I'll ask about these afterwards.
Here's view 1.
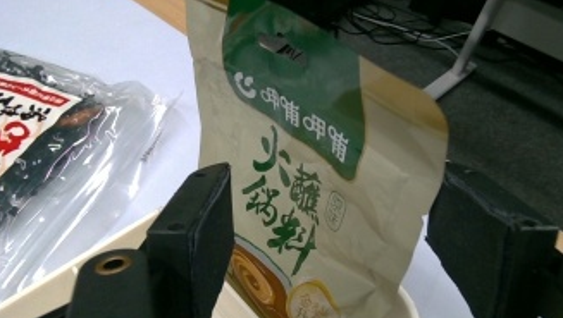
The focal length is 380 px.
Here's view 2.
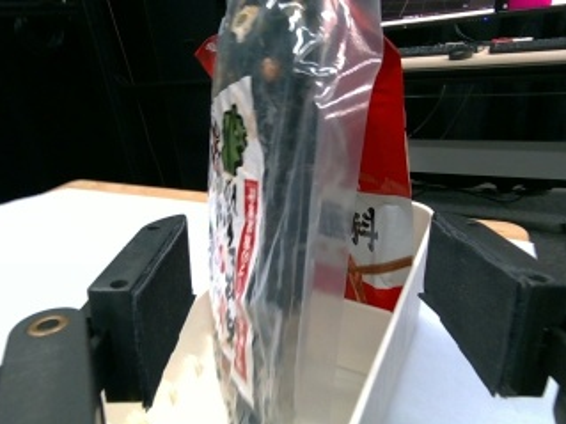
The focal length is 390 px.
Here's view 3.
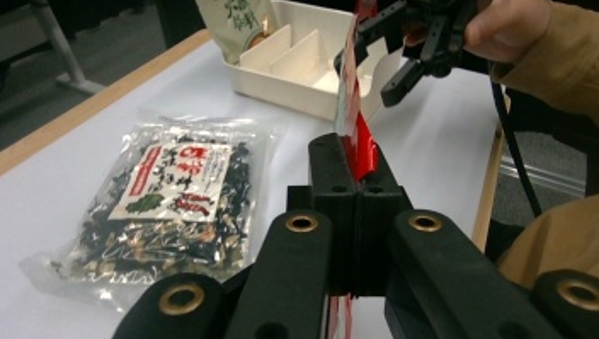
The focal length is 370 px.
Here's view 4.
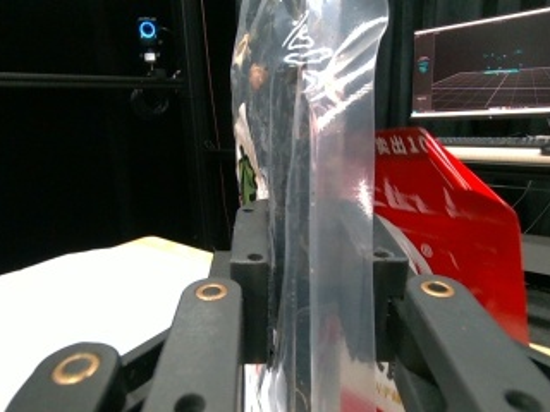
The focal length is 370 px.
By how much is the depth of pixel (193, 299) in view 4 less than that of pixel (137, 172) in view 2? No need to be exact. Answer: 154 cm
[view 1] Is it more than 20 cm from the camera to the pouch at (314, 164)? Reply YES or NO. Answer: NO
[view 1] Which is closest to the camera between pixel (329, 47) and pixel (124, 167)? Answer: pixel (329, 47)
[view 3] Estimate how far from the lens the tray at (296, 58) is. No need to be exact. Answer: approx. 53 cm
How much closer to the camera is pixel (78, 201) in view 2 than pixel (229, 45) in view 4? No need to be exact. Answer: 86 cm
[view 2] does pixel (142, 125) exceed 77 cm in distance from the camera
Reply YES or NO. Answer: YES
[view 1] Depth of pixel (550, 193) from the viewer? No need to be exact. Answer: approx. 121 cm
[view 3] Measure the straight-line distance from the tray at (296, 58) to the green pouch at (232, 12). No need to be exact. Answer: approx. 11 cm
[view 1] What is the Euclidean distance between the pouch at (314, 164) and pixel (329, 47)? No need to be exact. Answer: approx. 5 cm
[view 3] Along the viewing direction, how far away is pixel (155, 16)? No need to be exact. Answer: approx. 255 cm
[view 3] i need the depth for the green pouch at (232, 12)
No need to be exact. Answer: approx. 51 cm
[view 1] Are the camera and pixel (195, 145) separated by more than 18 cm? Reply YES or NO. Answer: YES
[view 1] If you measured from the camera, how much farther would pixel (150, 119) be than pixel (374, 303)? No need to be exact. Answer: approx. 17 cm
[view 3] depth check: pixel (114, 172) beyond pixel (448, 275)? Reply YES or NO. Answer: YES
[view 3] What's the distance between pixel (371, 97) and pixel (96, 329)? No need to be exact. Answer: approx. 37 cm
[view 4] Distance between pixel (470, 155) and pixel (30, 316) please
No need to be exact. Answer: approx. 117 cm
